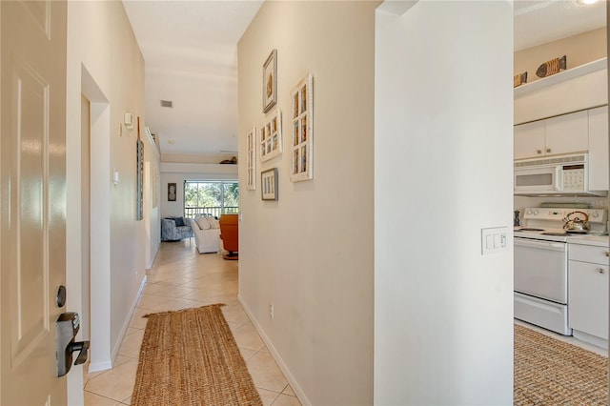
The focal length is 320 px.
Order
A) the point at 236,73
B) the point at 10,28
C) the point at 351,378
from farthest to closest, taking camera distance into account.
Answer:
the point at 236,73, the point at 351,378, the point at 10,28

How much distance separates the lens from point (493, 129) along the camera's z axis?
1.61m

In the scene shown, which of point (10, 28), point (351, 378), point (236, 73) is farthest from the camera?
point (236, 73)

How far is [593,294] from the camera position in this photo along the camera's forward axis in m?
2.73

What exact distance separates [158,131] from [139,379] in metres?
6.66

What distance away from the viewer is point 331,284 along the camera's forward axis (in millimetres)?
1639

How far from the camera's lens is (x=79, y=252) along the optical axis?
5.63ft

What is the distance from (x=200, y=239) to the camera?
7465 mm

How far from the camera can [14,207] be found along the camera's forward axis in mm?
585

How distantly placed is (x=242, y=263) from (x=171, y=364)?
138 centimetres

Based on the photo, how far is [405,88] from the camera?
1346 millimetres

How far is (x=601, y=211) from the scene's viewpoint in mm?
3066

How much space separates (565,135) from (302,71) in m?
2.87

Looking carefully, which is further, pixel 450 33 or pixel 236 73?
pixel 236 73

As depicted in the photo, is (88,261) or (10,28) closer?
(10,28)

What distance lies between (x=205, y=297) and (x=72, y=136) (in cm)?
288

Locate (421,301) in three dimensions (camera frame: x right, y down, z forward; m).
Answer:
(0.51, 0.43, 1.39)

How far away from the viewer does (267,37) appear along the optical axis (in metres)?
2.67

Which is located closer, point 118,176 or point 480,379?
point 480,379

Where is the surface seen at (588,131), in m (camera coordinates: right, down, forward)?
(2.65, -0.67, 3.00)

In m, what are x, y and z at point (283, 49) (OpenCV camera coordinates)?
(-0.15, -1.10, 2.30)

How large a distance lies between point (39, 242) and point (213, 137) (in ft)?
26.4

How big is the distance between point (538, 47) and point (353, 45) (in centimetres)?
328
